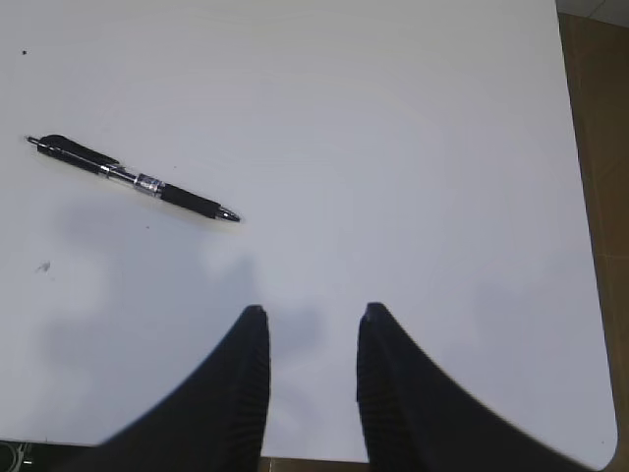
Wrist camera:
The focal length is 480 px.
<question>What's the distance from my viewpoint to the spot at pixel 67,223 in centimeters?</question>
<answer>31.0 cm</answer>
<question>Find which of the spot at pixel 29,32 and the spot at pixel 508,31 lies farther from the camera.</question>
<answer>the spot at pixel 508,31</answer>
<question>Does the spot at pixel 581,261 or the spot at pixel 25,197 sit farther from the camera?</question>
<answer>the spot at pixel 581,261</answer>
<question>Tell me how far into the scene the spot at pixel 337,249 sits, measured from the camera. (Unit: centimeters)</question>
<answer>34.0 cm</answer>
